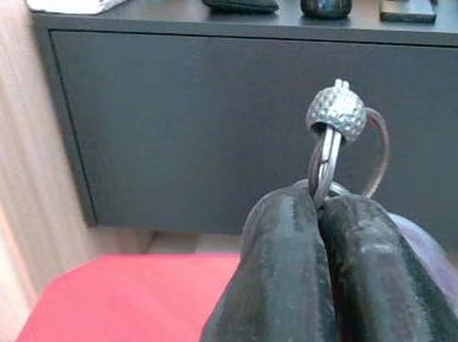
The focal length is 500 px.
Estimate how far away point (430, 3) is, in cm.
77.1
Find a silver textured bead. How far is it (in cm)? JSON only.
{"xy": [335, 107], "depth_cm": 9.9}
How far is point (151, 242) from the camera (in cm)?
113.5
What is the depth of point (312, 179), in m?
0.09
